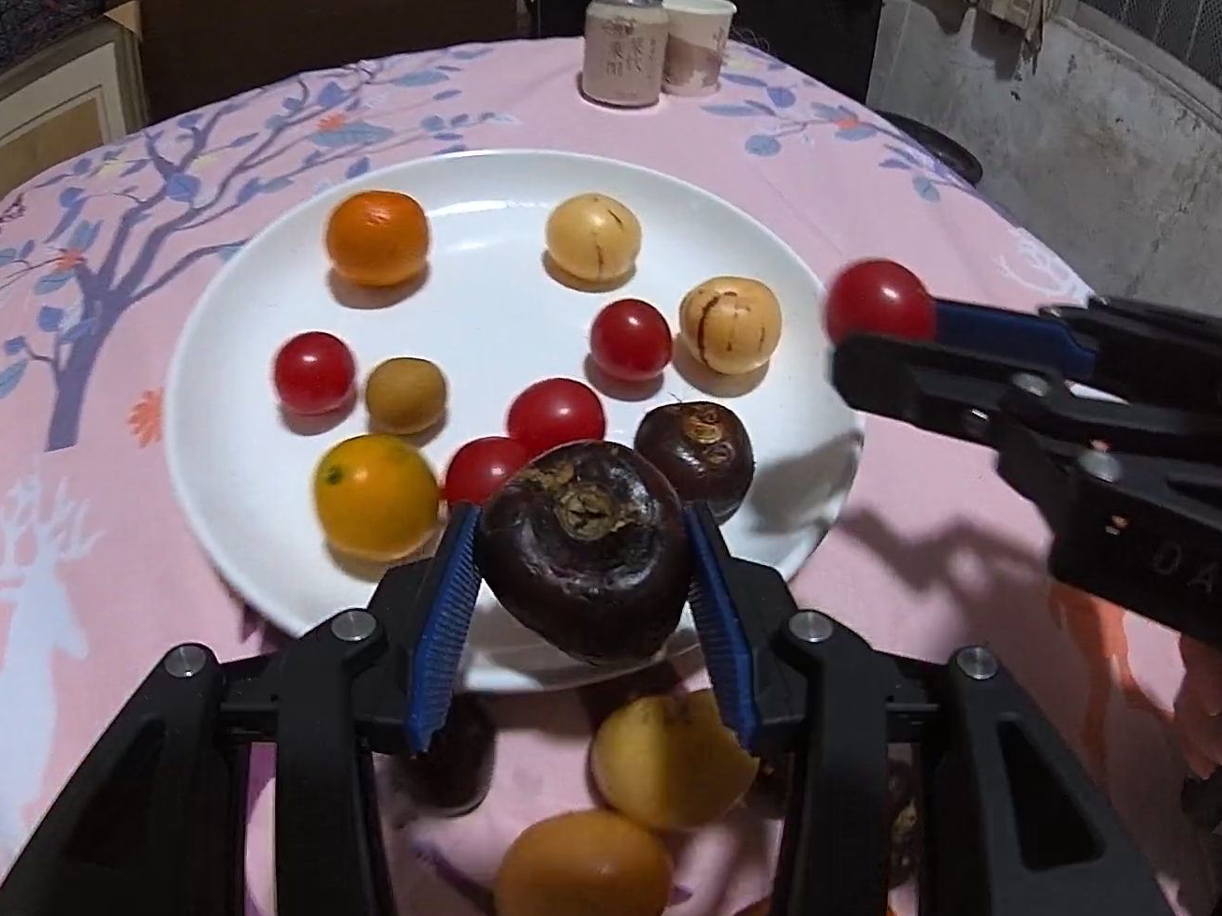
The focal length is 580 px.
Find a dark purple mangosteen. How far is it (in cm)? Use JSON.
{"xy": [585, 560], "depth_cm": 10.1}
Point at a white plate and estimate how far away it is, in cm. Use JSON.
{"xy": [234, 322], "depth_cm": 20.4}
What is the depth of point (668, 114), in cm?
42.3
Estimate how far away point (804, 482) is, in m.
0.174
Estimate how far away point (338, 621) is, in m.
0.075
